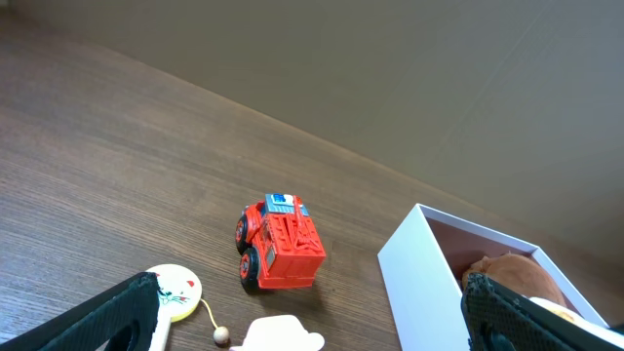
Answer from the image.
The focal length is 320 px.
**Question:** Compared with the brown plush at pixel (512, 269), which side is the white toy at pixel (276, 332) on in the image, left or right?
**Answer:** left

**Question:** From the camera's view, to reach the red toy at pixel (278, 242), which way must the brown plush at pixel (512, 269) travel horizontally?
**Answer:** left

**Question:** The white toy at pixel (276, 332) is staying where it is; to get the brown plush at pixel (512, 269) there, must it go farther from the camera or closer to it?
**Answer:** closer

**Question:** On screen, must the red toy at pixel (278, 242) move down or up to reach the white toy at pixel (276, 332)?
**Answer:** down

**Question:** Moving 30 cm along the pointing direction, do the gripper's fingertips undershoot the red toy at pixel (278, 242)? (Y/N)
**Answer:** N

